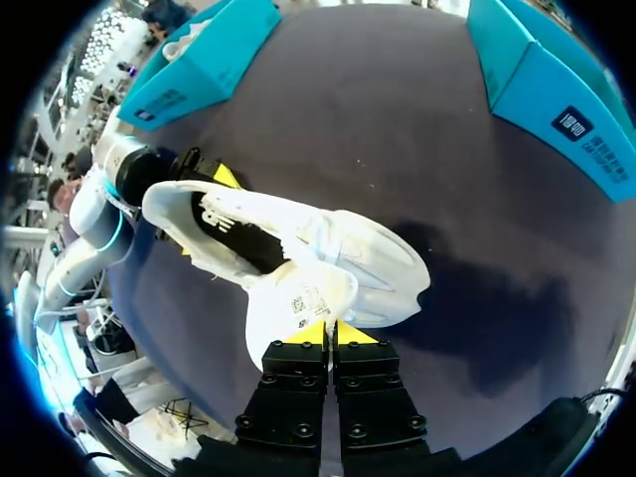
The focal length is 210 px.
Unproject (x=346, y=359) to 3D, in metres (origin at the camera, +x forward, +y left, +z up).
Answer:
(0.075, -0.006, -0.046)

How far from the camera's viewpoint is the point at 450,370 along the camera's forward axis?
0.183 metres

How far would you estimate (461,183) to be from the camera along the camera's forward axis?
0.187 m

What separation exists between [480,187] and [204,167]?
0.328 metres

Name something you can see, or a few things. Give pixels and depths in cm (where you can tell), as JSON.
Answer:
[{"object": "shoe", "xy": [368, 249], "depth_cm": 14.6}, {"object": "white tongue", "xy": [299, 303]}]

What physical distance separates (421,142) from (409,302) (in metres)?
0.170

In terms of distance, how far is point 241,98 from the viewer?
0.865ft

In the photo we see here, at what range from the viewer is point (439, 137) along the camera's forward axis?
193 mm

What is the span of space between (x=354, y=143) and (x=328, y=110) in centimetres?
6.2

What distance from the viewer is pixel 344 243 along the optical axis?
0.139 meters

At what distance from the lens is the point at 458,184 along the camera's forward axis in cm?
18.8

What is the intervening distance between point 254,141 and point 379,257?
231mm

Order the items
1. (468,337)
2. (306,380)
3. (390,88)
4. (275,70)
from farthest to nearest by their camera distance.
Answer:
(275,70) → (390,88) → (468,337) → (306,380)

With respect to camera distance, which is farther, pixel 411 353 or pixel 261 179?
pixel 261 179

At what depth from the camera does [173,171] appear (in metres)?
0.204

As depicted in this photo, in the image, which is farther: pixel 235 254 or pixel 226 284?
pixel 226 284

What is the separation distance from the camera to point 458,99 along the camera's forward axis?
0.184m

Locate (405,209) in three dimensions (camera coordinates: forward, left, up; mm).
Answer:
(203, -76, 36)
